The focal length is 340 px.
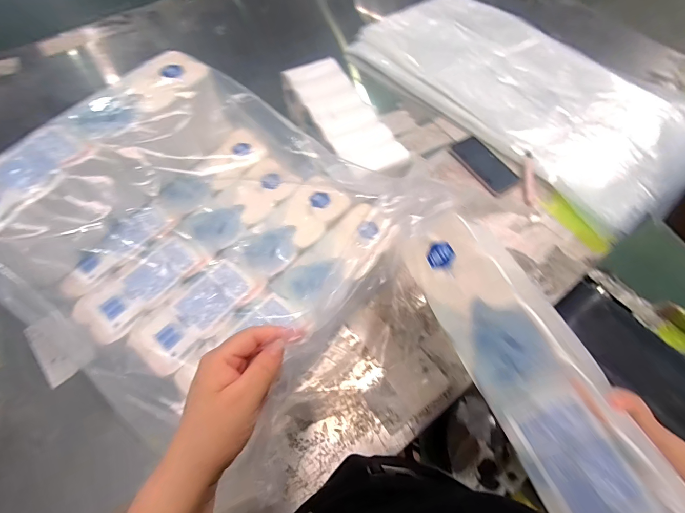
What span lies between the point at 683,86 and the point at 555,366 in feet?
3.577

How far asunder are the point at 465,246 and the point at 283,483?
1.355 feet

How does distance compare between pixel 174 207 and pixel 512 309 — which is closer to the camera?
pixel 512 309

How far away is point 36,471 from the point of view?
50.7 centimetres

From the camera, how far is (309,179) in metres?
0.586

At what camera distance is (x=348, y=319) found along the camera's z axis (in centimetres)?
60.2

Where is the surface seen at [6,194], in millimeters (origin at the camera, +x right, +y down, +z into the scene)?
(-393, -73, 400)

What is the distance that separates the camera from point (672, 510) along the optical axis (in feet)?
0.835

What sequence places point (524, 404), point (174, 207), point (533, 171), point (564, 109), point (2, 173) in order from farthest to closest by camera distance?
1. point (564, 109)
2. point (533, 171)
3. point (174, 207)
4. point (2, 173)
5. point (524, 404)

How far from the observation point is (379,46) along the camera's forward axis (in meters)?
0.919

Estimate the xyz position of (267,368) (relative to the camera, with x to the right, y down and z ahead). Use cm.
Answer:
(-5.9, 8.9, 27.0)

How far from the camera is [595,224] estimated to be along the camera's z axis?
69.3 centimetres

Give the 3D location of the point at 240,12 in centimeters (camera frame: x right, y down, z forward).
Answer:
(-30.4, -73.1, 101.9)

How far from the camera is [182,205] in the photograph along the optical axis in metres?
0.549

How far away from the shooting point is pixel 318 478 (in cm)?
48.8

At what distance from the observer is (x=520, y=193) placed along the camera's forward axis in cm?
73.1

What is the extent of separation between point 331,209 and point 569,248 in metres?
0.486

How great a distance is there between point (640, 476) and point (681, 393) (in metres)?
0.430

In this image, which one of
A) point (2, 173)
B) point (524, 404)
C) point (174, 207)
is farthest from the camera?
point (174, 207)

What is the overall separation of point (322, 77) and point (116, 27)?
0.667 m

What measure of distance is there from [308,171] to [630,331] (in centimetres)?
62.2

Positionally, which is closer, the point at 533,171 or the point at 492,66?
the point at 533,171

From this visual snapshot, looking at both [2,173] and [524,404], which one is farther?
[2,173]
